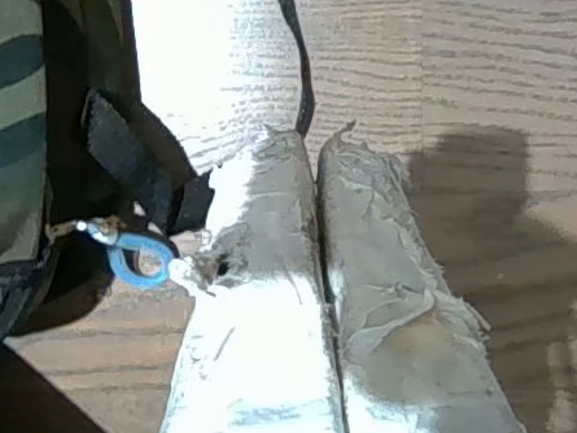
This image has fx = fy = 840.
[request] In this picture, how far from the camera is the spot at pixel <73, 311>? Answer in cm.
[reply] Approximately 54.3 centimetres.
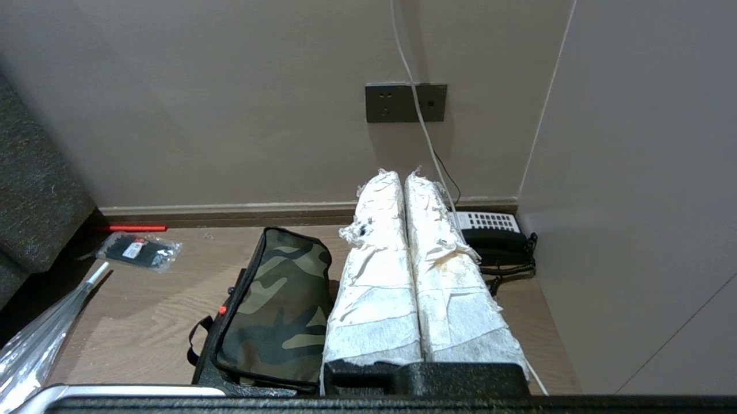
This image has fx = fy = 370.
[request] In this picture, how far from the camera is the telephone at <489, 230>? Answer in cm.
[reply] Approximately 92.1 centimetres.
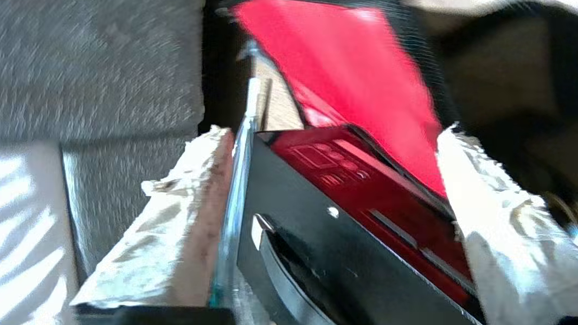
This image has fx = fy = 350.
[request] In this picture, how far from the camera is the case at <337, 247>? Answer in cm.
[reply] Approximately 24.2 centimetres.
